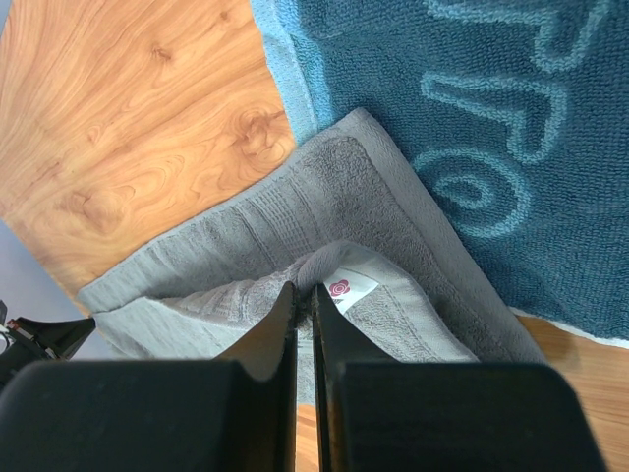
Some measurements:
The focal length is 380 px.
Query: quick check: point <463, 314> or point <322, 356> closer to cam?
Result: The nearer one is point <322, 356>.
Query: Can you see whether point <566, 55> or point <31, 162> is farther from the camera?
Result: I'd go with point <31, 162>.
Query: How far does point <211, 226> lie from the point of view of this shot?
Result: It's roughly 10.9 inches from the lens.
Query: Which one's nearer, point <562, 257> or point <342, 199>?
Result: Looks like point <562, 257>.
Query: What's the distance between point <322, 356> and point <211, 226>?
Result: ~8.5 inches
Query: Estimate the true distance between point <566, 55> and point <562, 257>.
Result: ~2.8 inches
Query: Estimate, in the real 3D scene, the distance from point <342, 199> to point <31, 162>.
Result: Just about 16.4 inches.
